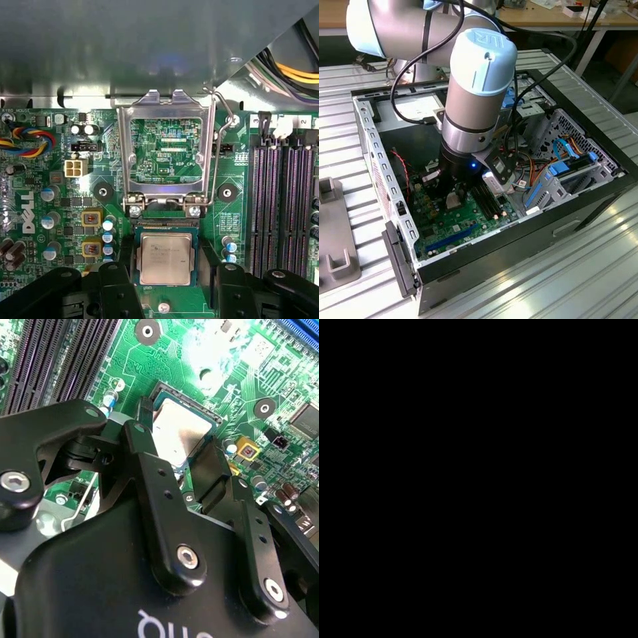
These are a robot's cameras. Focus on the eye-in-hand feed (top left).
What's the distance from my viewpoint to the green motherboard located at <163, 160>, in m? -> Approximately 0.158 meters
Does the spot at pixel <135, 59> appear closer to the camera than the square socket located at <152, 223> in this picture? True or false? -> True
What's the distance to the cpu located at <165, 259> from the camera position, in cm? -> Approximately 15.2 centimeters
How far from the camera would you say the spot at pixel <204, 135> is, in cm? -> Approximately 13.5 centimeters
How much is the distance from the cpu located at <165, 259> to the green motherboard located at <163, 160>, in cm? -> Approximately 5.8 centimeters
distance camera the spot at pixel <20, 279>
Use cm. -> Approximately 16.1 centimeters
